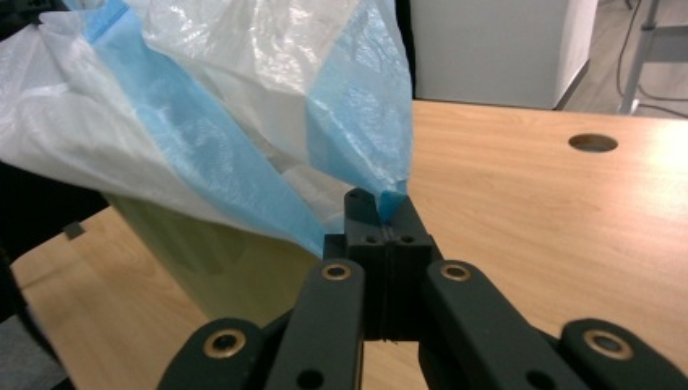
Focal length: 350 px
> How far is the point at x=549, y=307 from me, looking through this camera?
Roughly 10.1 inches
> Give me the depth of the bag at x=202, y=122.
Roughly 5.3 inches
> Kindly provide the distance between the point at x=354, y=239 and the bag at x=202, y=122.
Roughly 3.3 inches
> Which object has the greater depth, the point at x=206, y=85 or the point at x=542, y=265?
The point at x=542, y=265
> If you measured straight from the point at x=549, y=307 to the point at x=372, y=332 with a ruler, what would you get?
Roughly 9.1 inches
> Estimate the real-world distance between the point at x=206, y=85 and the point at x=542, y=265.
Roughly 11.2 inches
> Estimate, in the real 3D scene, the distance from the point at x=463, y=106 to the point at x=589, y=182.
Roughly 10.3 inches
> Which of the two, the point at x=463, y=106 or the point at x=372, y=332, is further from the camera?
The point at x=463, y=106
